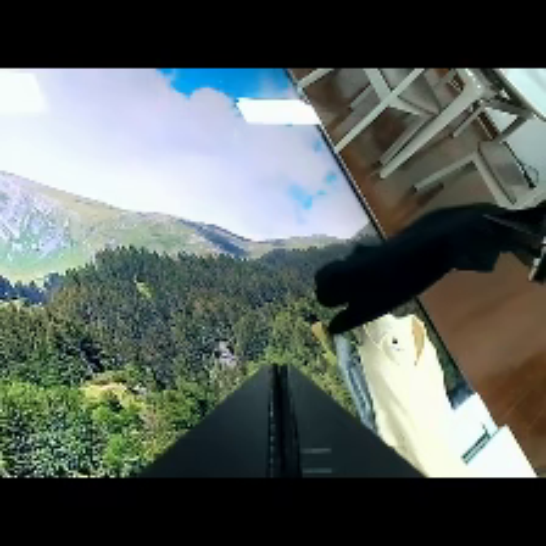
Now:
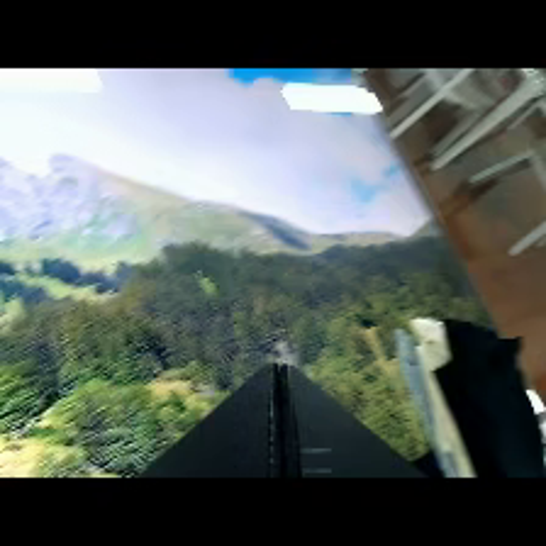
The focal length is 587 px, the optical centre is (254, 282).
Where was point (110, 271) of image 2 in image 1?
[40, 285]
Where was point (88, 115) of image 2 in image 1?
[17, 134]
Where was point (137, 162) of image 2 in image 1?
[69, 178]
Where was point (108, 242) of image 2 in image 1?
[40, 257]
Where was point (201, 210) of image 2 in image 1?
[135, 223]
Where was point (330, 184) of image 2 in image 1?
[266, 193]
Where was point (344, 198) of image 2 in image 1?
[281, 207]
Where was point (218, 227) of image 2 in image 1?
[153, 239]
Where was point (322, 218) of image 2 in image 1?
[259, 226]
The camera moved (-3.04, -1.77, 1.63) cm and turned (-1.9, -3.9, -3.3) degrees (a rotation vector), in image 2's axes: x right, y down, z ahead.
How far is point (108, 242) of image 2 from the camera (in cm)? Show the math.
Same point in image 1: (40, 257)
Lens distortion: small
Without the rotation = (40, 257) rotated by (1.9, 3.9, 3.3) degrees = (86, 227)
Shift in x = 86 − 108 = -22 px
Pixels from centre = 86 − 254 = -168 px
Depth = (focal length × move right − pixels from centre × move ahead) / shift = (587 × (-3.04) − (-168) × 1.63) / (-22) = (-1784.48 − (-273.84)) / (-22) = -1510.64 / (-22) = 68.7 cm
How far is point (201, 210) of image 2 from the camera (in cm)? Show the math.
Same point in image 1: (135, 223)
Lens distortion: small
Without the rotation = (135, 223) rotated by (1.9, 3.9, 3.3) degrees = (180, 198)
Shift in x = 180 − 201 = -21 px
Pixels from centre = 180 − 254 = -74 px
Depth = (focal length × move right − pixels from centre × move ahead) / shift = (587 × (-3.04) − (-74) × 1.63) / (-21) = (-1784.48 − (-120.62)) / (-21) = -1663.86 / (-21) = 79.2 cm
